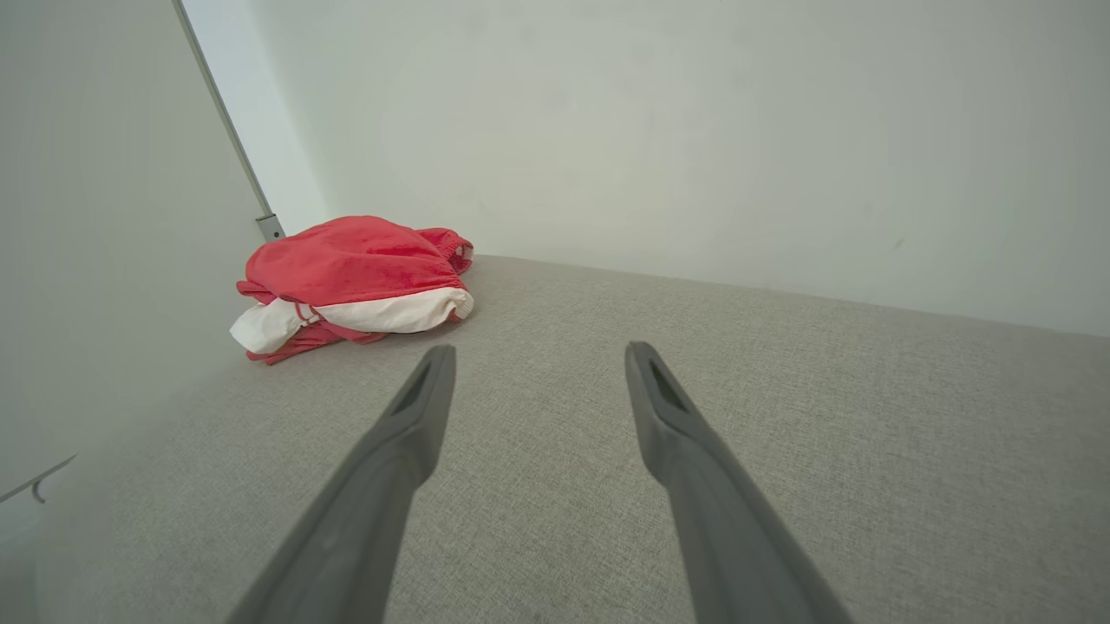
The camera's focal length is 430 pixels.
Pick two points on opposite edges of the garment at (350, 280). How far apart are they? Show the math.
Physical span ≈ 22.8 cm
Opposite edges: (257, 301), (472, 254)
Apparent span = √((472 − 257)² + (301 − 254)²) = 220 px
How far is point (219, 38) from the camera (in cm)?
85.2
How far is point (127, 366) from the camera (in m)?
0.827
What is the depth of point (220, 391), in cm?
37.4
